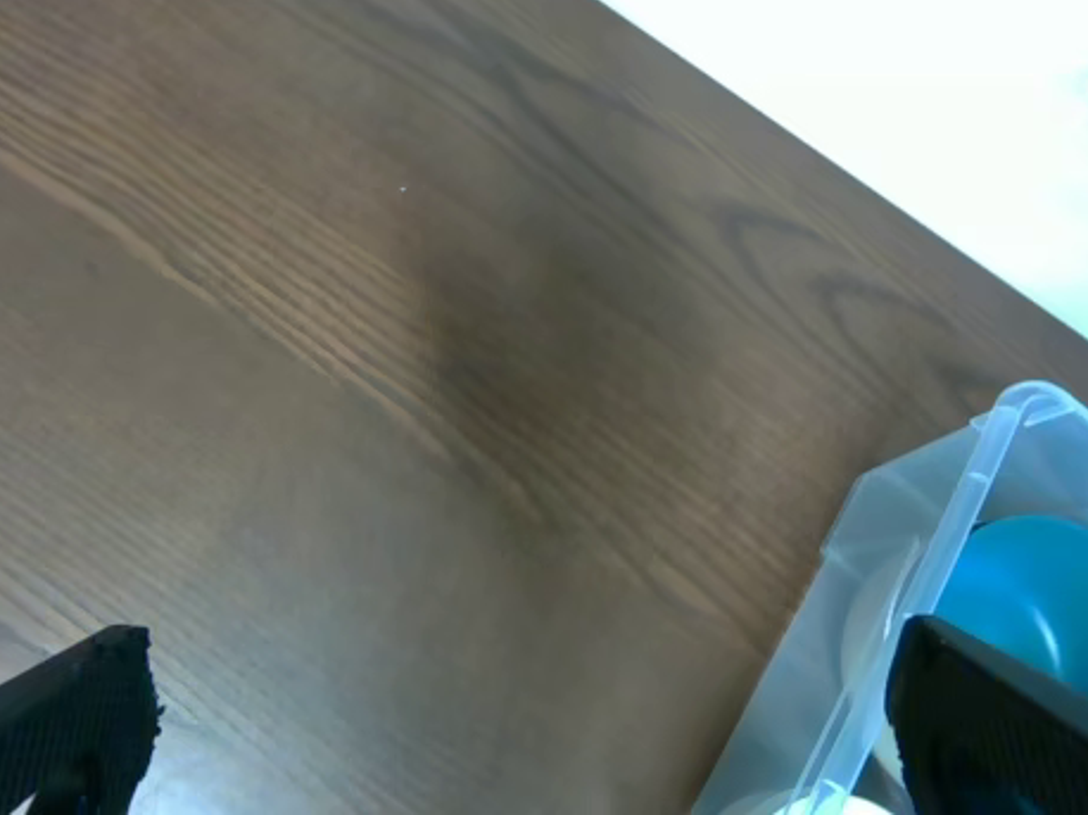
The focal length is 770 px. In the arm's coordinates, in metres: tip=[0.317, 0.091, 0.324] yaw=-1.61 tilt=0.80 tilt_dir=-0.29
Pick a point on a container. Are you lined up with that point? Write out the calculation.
Container: at (1036, 459)
Going straight down, the gripper lands at: (342, 639)
Gap right in the image ≈ 0.349 m
Gap up in the image ≈ 0.094 m
Image right, in the arm's axes = (cos(yaw), sin(yaw)) = (cos(-1.61), sin(-1.61)) = (-0.039, -0.999)
Image up, in the arm's axes = (-sin(yaw), cos(yaw)) = (0.999, -0.039)
Move = gap right × image right + gap up × image up = 0.349 × (-0.039, -0.999) + 0.094 × (0.999, -0.039) = (0.080, -0.352) m
Target = tip + move = (0.317, 0.091) + (0.080, -0.352) = (0.397, -0.261) m
Distance to move = √(0.080² + (-0.352)²) = 0.361 m
Lined up (within 0.02 m)? 0.361 ≥ 0.02, so no
